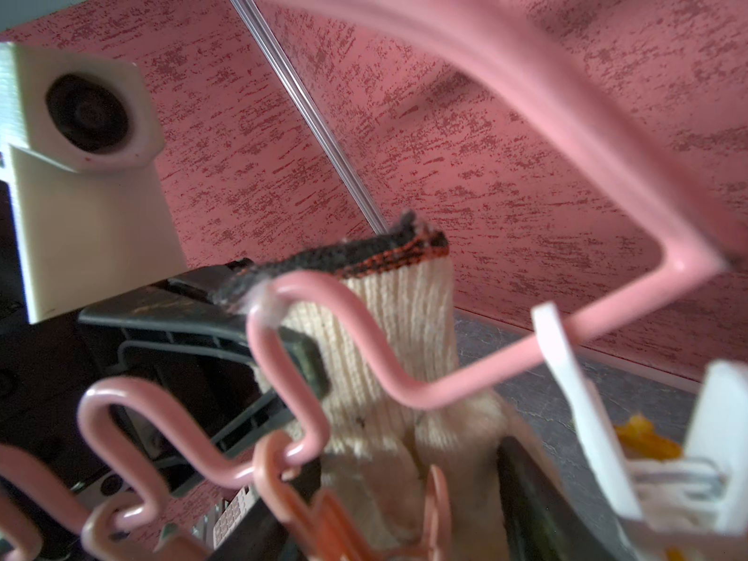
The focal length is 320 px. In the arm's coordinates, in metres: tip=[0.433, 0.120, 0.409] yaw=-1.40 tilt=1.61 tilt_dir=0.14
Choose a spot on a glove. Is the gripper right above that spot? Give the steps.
Glove: at (401, 313)
Going straight down, the gripper lands at: (409, 457)
Gap right in the image ≈ 0.021 m, after correcting for the viewing angle (in raw pixels, the point is left of the landing spot)
Gap up in the image ≈ 0.000 m
Image right, in the arm's axes = (cos(yaw), sin(yaw)) = (cos(-1.40), sin(-1.40)) = (0.170, -0.985)
Image up, in the arm's axes = (-sin(yaw), cos(yaw)) = (0.985, 0.170)
Move = gap right × image right + gap up × image up = 0.021 × (0.170, -0.985) + 0.000 × (0.985, 0.170) = (0.004, -0.021) m
Goal = tip + move = (0.433, 0.120) + (0.004, -0.021) = (0.437, 0.099) m
Distance to move = √(0.004² + (-0.021)²) = 0.021 m
Lined up (within 0.02 m)? 0.021 ≥ 0.02, so no
